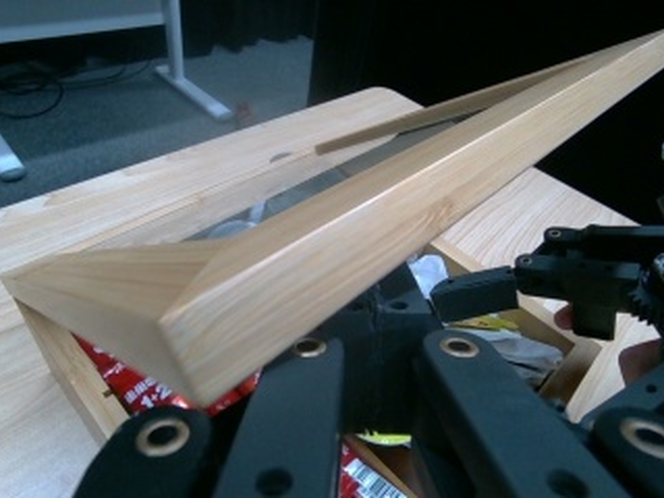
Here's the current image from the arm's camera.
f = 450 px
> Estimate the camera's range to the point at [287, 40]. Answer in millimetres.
Depth: 2478 mm.
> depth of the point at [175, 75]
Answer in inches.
Roughly 72.6 in.
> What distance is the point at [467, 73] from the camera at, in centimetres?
The point at [467, 73] sits about 102.9 cm away.
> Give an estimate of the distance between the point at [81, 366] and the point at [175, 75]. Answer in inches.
Straight line: 74.6 in.
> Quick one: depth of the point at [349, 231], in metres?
Maybe 0.077 m.
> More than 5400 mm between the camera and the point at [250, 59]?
Nope.
